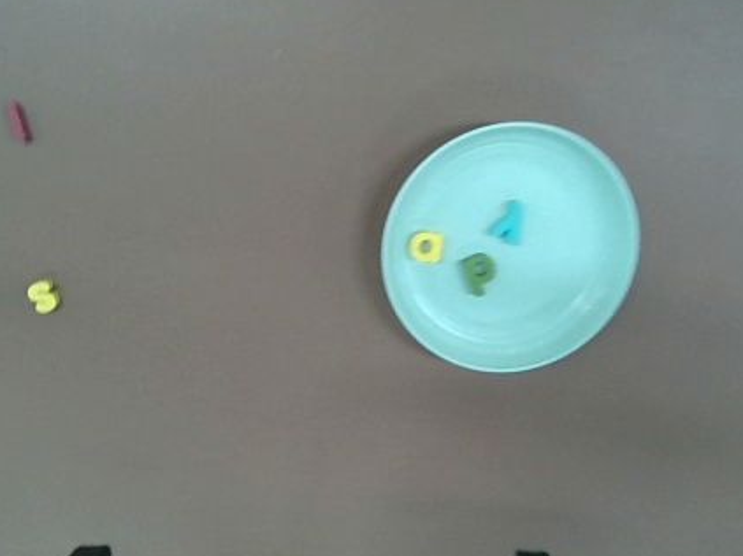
- the blue plate at (510, 246) width, estimated: 20 centimetres
- the blue plate at (510, 246) range from camera: 55 centimetres
